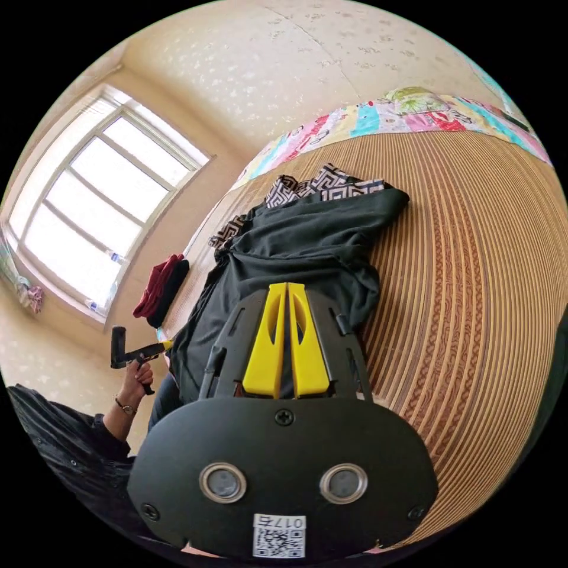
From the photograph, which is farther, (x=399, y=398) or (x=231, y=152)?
(x=231, y=152)

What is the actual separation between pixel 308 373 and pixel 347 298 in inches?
5.59

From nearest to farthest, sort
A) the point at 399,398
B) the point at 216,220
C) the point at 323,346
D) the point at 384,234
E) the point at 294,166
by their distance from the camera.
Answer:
1. the point at 323,346
2. the point at 399,398
3. the point at 384,234
4. the point at 294,166
5. the point at 216,220

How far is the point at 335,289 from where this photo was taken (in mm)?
200

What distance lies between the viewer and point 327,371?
64 mm

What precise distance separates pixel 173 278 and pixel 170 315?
0.16 metres

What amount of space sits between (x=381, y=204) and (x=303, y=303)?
0.710ft

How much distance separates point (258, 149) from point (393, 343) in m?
1.88

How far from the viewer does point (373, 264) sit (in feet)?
0.66

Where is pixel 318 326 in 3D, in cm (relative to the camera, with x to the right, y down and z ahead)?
(1.8, 1.9, 8.4)

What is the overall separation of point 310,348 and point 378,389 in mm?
130

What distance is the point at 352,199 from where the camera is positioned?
23.8 centimetres

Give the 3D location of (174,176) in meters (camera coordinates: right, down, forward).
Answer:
(-1.106, -1.159, 1.228)

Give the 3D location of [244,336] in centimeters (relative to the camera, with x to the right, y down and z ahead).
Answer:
(-1.9, 2.3, 7.8)

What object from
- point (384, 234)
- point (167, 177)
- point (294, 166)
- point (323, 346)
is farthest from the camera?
point (167, 177)

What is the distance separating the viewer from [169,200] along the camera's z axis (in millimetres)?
1163

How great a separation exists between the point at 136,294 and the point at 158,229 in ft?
1.97

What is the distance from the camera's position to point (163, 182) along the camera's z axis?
1144 mm

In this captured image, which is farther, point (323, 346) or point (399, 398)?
point (399, 398)

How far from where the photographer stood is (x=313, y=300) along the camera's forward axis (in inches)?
3.98

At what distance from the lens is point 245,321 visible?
86mm

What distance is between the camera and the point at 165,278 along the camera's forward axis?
616mm

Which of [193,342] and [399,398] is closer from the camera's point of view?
[399,398]
